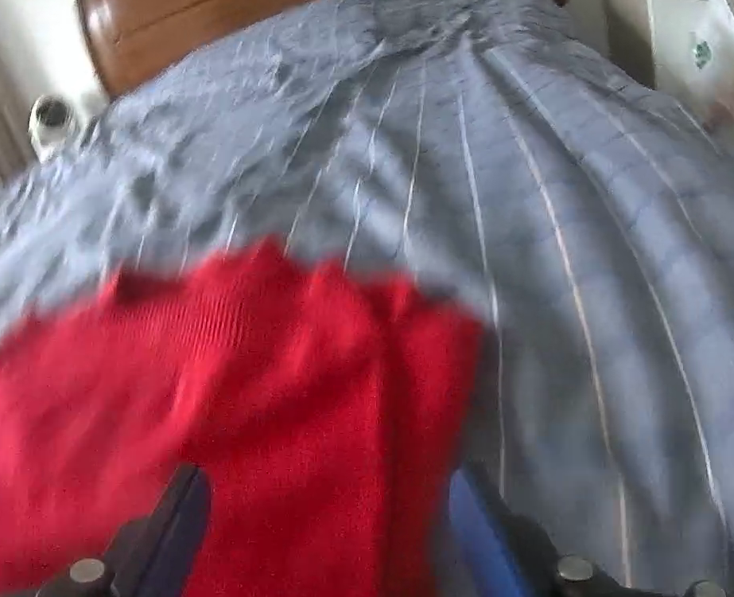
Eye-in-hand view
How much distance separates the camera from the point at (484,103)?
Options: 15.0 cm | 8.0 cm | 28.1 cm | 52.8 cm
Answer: 52.8 cm
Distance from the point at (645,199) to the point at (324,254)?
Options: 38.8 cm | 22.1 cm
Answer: 22.1 cm
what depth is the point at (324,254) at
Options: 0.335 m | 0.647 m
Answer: 0.335 m
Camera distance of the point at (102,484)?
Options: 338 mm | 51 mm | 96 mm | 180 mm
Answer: 180 mm
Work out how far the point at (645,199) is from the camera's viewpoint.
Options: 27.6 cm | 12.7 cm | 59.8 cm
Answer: 27.6 cm
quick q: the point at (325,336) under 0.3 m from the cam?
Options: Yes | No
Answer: Yes
